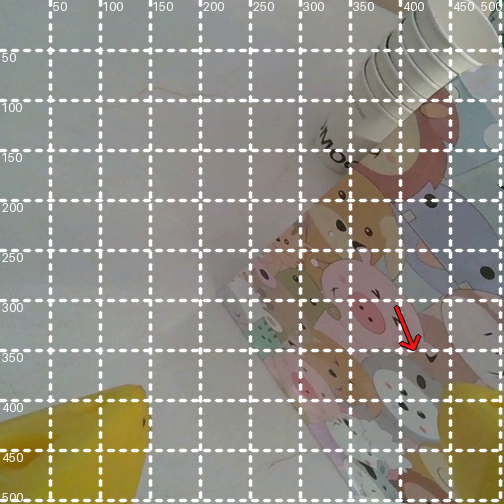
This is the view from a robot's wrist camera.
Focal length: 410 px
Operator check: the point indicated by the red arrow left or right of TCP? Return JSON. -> {"answer": "right"}
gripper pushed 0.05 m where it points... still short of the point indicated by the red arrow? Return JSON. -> {"answer": true}
